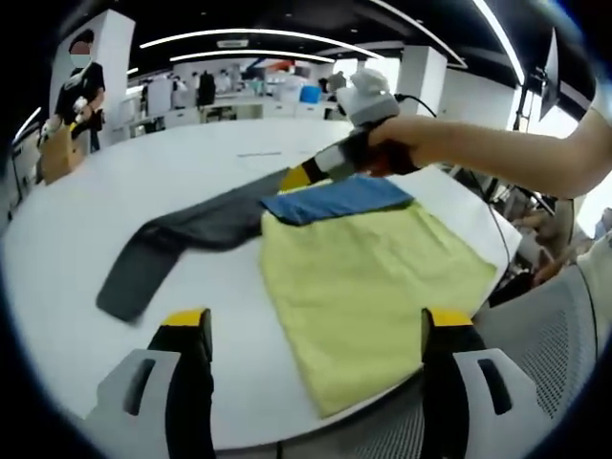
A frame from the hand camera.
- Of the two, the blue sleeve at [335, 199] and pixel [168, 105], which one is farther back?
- Pixel [168, 105], by depth.
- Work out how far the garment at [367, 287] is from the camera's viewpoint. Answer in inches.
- The garment at [367, 287] sits about 8.9 in away.
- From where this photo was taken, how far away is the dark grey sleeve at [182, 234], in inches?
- The camera is 8.9 in from the dark grey sleeve at [182, 234].
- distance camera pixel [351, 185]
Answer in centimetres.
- 41.8 cm or so.
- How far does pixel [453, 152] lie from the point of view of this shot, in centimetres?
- Roughly 17.2 cm from the viewpoint.
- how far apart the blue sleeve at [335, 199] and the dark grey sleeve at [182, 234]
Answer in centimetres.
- The distance is about 25.7 cm.
